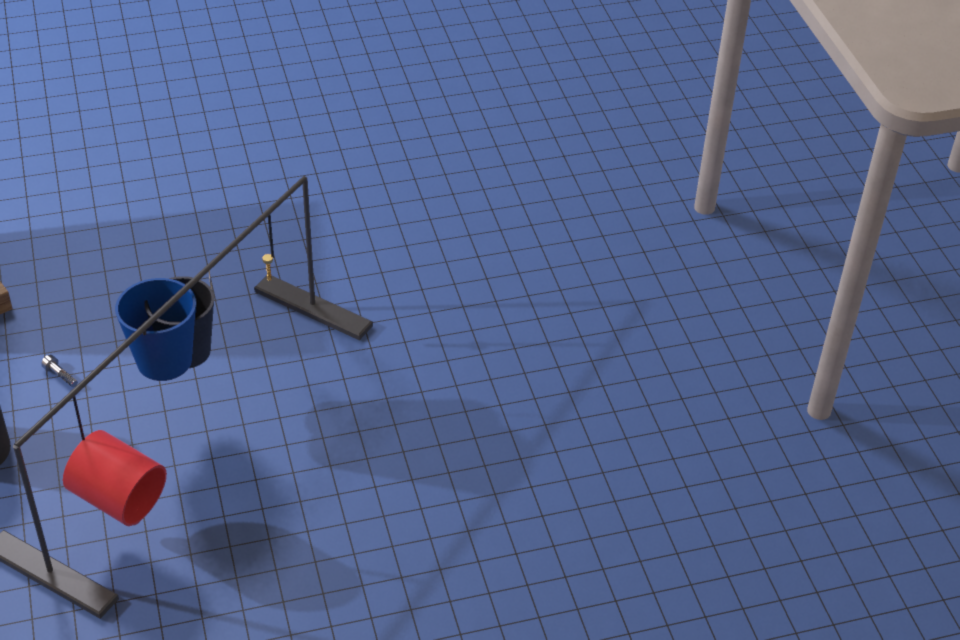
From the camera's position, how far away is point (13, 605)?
5.515ft

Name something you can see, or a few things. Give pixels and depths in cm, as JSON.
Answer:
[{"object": "cup", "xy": [162, 345], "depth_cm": 170.0}]

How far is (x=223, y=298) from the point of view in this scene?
6.613 feet

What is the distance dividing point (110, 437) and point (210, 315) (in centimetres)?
17.6

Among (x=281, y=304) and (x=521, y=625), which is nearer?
(x=521, y=625)

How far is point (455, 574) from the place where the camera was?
1725 mm

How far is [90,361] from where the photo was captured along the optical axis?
1.93 metres

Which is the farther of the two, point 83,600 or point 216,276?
point 216,276

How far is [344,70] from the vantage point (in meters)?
2.36

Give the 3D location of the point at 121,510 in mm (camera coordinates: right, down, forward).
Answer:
(-366, 195, 1633)

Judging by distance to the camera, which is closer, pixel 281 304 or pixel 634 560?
pixel 634 560

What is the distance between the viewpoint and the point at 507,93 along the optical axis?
91.91 inches

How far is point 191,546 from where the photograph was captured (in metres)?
1.74

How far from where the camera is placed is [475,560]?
1.74 m

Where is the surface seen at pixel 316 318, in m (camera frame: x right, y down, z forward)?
(-0.203, -0.002, 1.987)

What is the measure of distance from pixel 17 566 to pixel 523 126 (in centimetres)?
96.5

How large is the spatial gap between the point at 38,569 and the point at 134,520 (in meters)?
0.12

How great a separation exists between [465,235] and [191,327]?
505 millimetres
